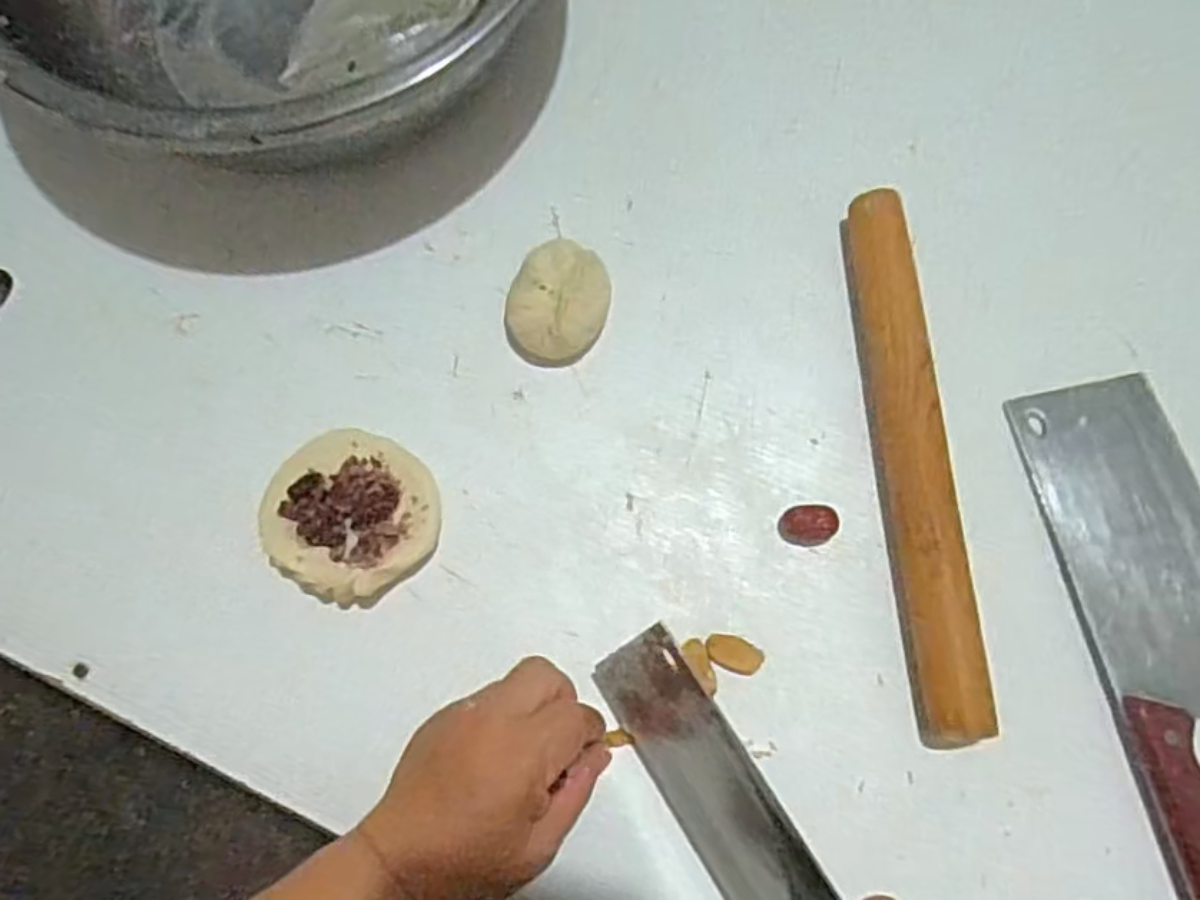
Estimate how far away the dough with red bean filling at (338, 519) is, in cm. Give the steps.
Edge pixels: (258, 518), (441, 518)
Real span ≈ 9.6 cm
Span in pixels = 441 - 258 = 183 px
Focal length ≈ 840 px
Depth = focal length · real span / span in pixels = 840 · 9.6 / 183 = 44.1 cm
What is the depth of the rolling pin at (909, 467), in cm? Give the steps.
Edge pixels: (866, 193), (961, 749)
Real span ≈ 29.6 cm
Span in pixels = √((961 - 866)² + (749 - 193)²) = 564 px
Depth = focal length · real span / span in pixels = 840 · 29.6 / 564 = 44.1 cm
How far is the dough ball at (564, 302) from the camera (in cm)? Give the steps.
Edge pixels: (557, 237), (557, 367)
Real span ≈ 7.2 cm
Span in pixels = 367 - 237 = 130 px
Depth = focal length · real span / span in pixels = 840 · 7.2 / 130 = 46.5 cm
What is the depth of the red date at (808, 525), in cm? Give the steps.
Edge pixels: (776, 525), (840, 525)
Real span ≈ 3.3 cm
Span in pixels = 840 - 776 = 64 px
Depth = focal length · real span / span in pixels = 840 · 3.3 / 64 = 43.3 cm
